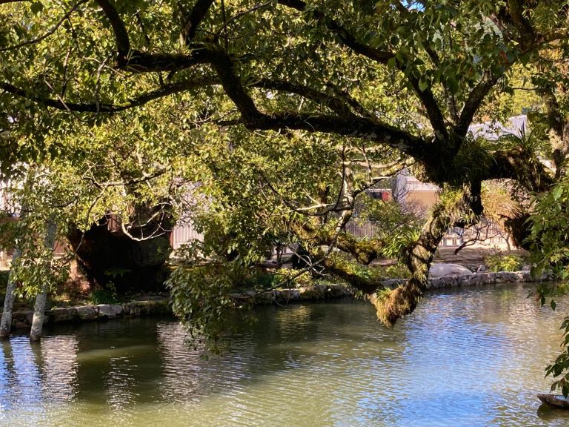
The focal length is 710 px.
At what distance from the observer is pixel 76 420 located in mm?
9781

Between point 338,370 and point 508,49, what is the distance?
8.96 meters

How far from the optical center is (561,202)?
179 inches

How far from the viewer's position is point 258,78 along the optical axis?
6071 mm

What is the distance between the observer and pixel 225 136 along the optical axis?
8.61 metres

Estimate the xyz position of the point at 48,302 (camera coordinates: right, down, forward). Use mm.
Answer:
(-5334, 2026, 16479)

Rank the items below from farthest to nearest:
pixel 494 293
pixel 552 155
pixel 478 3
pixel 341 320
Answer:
pixel 494 293 → pixel 341 320 → pixel 552 155 → pixel 478 3

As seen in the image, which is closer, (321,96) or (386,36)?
(386,36)

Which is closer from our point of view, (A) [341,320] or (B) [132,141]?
(B) [132,141]

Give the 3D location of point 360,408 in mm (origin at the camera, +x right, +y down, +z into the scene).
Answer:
(1094, 2798, 10100)

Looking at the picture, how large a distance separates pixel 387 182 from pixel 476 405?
1042 cm

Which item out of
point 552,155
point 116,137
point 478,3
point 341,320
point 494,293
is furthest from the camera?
point 494,293

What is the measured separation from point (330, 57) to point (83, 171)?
12.5 ft

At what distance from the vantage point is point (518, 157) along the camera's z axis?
744 cm

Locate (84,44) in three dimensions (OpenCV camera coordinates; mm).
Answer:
(-1698, -1447, 6173)

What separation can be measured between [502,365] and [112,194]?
726 centimetres

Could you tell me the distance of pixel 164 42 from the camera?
23.9 ft

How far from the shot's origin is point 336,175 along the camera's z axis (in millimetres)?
9083

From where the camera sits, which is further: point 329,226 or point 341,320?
point 341,320

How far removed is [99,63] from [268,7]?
151cm

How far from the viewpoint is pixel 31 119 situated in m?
5.73

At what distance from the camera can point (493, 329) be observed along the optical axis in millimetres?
15213

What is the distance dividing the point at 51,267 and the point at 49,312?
697cm
